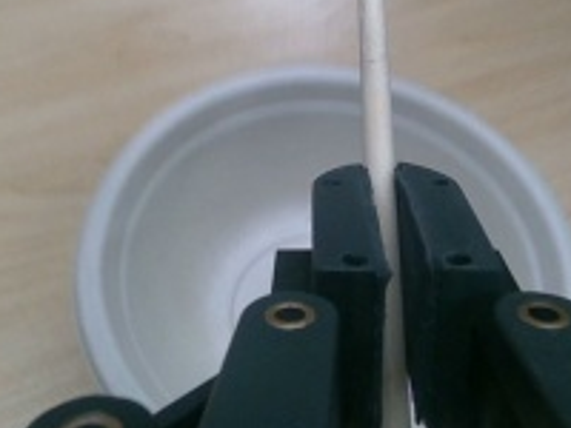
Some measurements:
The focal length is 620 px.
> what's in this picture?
A dark gripper is holding a thin pale stick over a white bowl on a light wood-look surface.
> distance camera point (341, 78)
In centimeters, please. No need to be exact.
I'd say 20 cm.
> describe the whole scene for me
The camera looks down past two dark gripper jaws closed around a thin, pale stick. Below them is a round white bowl that looks empty where it's visible. It sits on a light wood-grain surface, and the image is a bit blurry.
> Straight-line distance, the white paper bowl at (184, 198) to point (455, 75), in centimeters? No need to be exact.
Around 15 cm, point to point.
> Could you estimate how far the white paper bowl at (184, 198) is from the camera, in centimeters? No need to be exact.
About 19 cm.
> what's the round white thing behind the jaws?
a white bowl
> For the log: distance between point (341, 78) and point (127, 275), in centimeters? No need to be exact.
Around 9 cm.
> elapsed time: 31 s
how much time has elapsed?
31 s have elapsed.
